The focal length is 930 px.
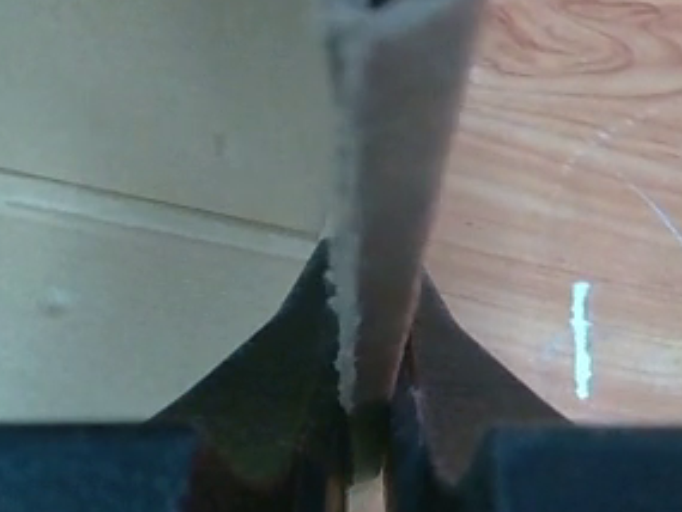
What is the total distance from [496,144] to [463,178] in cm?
1.1

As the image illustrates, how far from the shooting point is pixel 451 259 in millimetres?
214

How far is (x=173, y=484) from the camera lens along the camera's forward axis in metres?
0.037

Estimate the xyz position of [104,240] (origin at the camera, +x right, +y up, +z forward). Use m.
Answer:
(-0.053, 0.004, 0.213)

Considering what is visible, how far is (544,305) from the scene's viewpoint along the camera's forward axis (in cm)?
21.3

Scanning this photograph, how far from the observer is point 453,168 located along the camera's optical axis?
21.7cm

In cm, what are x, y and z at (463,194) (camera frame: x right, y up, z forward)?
(2.9, 1.4, 21.7)

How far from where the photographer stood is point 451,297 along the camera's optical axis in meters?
0.214

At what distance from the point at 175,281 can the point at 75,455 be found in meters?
0.178

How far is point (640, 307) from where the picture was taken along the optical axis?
0.212 metres

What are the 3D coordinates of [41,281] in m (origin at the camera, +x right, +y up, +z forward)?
(-0.068, -0.005, 0.215)

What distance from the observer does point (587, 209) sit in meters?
0.215

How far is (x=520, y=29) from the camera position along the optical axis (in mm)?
220

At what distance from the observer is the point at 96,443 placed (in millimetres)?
38
